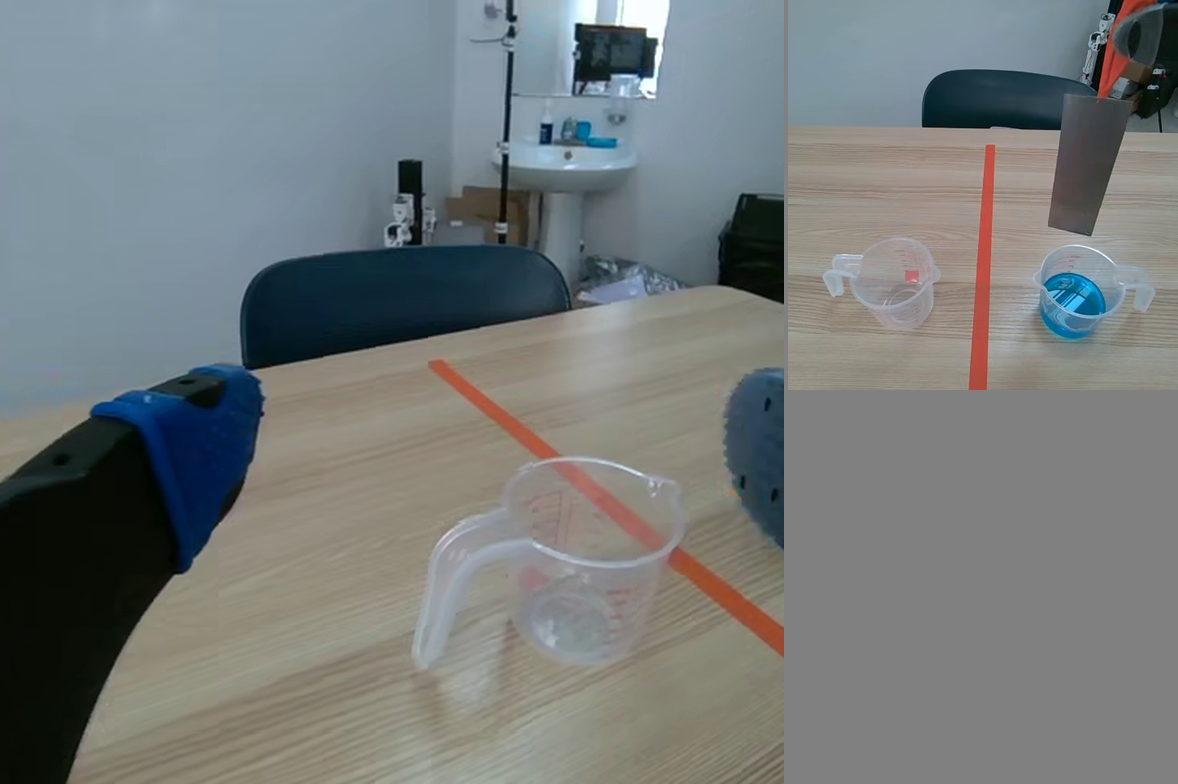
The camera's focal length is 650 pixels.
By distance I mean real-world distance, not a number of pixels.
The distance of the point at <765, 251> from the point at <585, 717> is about 2.56m.
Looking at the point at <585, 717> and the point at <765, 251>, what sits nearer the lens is the point at <585, 717>.
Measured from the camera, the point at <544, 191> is 2.50m away.
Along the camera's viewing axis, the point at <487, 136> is 2.67m out.
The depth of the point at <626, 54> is 2.46m.
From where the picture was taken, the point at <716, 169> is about 2.45m away.
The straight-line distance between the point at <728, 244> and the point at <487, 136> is 1.06m.
